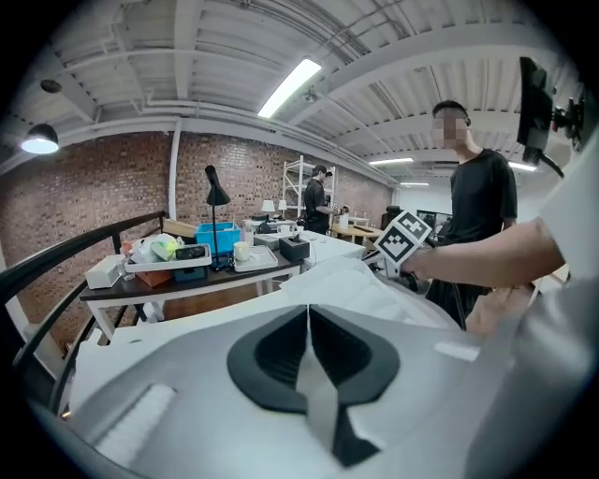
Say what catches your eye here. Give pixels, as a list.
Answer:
- pillowcase [366, 286]

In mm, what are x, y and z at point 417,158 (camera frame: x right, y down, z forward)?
(3263, -2216, 3078)

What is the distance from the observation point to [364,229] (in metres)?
2.157

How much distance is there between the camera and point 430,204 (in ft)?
14.948

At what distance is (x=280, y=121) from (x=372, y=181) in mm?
4380

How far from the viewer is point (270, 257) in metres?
0.818

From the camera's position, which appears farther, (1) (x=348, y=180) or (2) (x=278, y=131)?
(1) (x=348, y=180)

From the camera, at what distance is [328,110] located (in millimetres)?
2190

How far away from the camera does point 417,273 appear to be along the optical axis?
0.751 feet

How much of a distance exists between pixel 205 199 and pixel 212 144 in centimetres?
102.5

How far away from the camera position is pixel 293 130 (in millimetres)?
2439

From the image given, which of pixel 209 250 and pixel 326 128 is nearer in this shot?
pixel 209 250

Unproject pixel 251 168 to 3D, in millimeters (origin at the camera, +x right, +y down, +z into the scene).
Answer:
(-1022, -1333, 2554)

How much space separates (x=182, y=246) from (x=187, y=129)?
2.597 m

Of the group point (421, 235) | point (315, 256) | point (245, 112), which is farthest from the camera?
point (245, 112)

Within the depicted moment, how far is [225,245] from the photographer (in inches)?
33.90

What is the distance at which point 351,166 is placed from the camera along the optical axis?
4163mm

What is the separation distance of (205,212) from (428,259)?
286.1 centimetres
